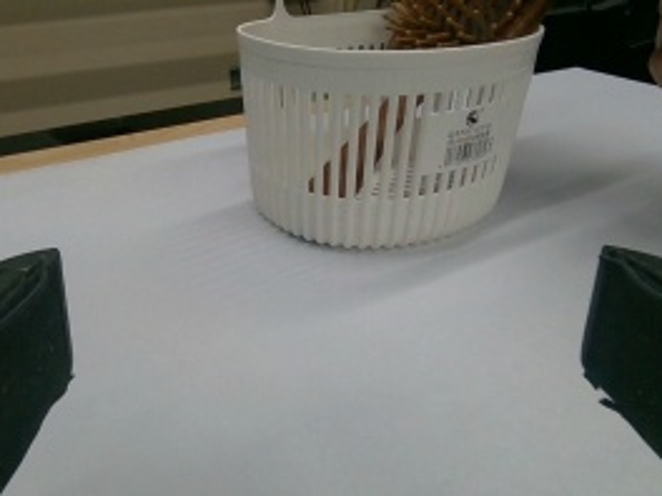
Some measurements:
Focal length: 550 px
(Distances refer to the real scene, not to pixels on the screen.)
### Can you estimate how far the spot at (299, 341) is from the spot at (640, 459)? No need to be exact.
~0.12m

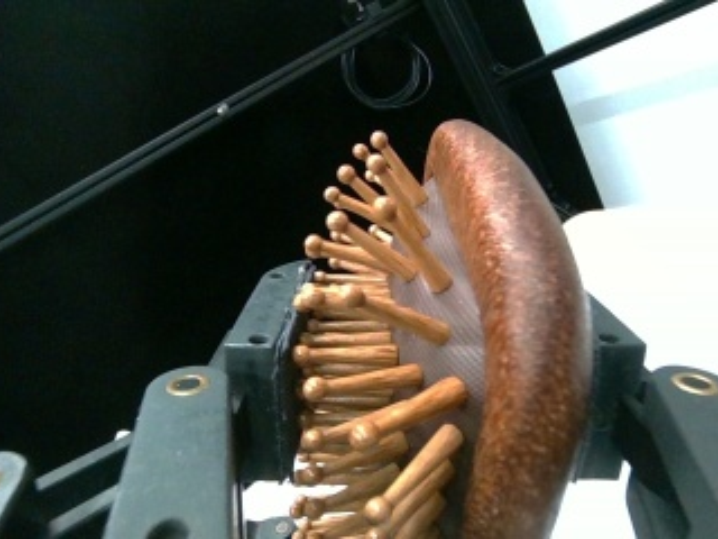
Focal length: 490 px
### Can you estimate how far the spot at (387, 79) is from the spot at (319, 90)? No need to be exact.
~0.23m

